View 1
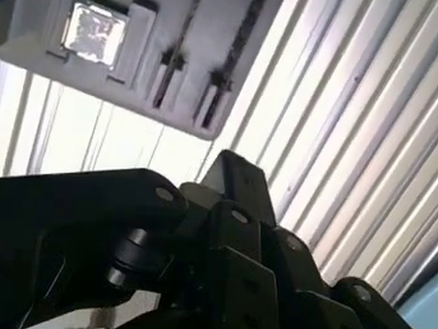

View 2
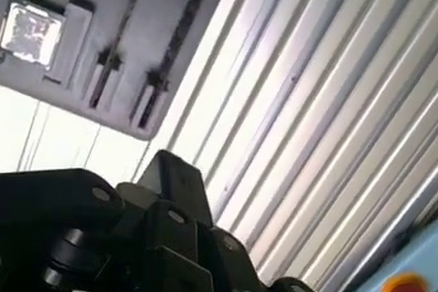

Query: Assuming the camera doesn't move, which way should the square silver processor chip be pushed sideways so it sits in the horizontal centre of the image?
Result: right
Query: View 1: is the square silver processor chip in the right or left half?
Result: left
